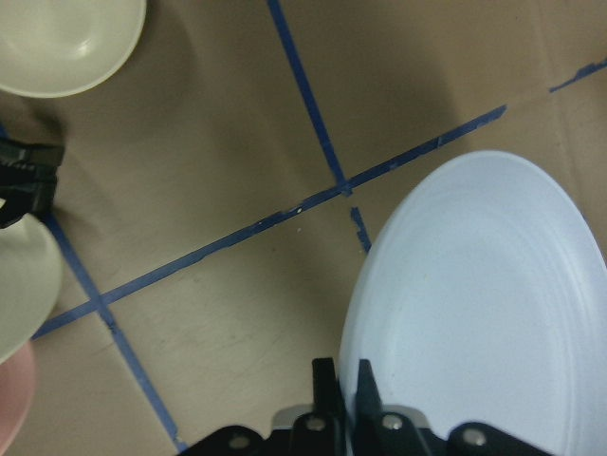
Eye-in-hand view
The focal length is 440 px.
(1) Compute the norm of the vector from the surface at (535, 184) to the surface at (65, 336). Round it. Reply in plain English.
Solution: Just about 39 cm.
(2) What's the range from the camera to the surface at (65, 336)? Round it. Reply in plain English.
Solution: About 39 cm from the camera.
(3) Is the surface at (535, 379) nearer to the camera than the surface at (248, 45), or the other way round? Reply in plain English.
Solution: Pretty sure it's the surface at (535, 379).
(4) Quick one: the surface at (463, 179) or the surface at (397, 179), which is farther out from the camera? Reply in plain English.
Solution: It's the surface at (397, 179).
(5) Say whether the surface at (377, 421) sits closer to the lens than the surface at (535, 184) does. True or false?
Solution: True.
